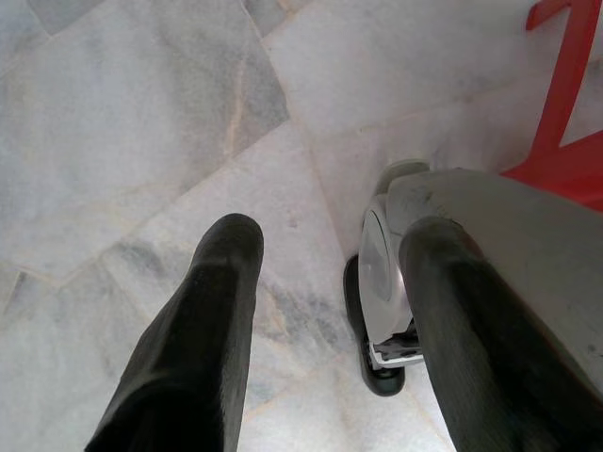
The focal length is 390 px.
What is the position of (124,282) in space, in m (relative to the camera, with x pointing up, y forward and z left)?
(-0.083, 0.595, 0.279)

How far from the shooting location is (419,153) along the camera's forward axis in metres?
0.57

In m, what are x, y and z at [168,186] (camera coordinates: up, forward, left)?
(0.065, 0.592, 0.210)

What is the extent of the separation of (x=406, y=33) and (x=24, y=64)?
1.983 feet

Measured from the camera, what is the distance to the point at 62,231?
60.1cm

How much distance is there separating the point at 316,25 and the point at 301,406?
0.58 m

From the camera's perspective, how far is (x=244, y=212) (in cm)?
58.5

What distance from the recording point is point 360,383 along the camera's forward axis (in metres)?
0.57

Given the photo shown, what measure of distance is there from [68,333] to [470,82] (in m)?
0.73

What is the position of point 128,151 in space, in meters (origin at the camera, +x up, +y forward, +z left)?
(0.122, 0.597, 0.274)

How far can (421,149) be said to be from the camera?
22.40 inches

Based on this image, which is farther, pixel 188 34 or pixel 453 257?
pixel 188 34

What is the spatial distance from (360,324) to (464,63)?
417 mm

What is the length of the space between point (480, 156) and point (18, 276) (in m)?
0.74

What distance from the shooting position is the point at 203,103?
590 mm

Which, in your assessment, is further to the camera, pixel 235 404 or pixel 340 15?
pixel 340 15

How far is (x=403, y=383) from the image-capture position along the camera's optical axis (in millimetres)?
551

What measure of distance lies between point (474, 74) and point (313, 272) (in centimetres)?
38.2

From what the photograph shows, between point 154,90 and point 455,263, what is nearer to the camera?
point 455,263

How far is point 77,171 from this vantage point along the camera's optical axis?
601 mm

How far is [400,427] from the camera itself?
56.4 centimetres
